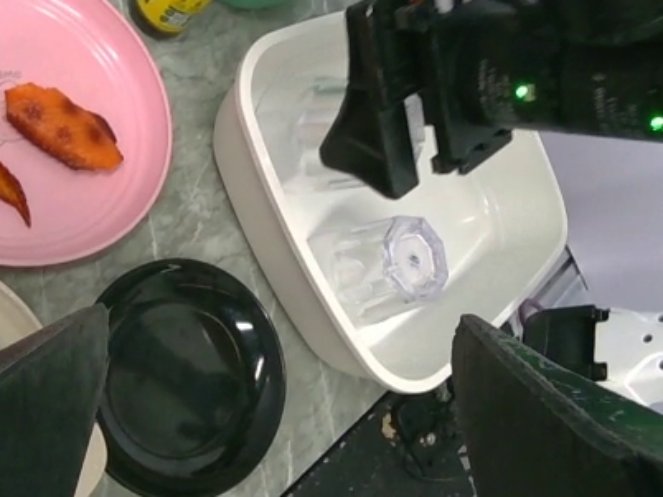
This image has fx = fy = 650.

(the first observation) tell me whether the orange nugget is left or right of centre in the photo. left
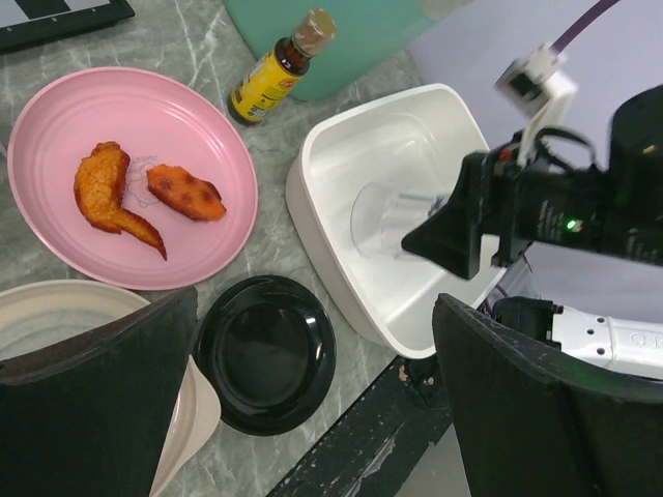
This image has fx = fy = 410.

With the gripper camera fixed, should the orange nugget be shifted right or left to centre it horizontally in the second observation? right
